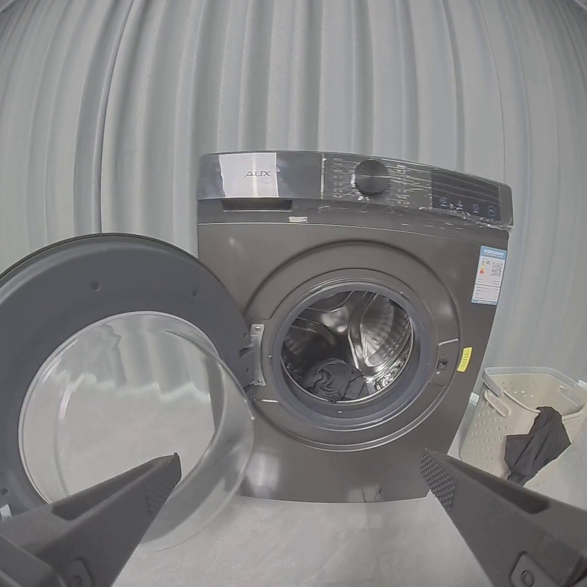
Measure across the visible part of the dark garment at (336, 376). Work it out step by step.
Real size: about 11.6 cm
Endpoints: (326, 400), (344, 360)
Size in the image = sqrt((344 - 326)^2 + (400 - 360)^2) = 44 px
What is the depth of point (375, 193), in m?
0.368
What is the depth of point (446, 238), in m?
0.398
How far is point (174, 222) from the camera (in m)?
0.919
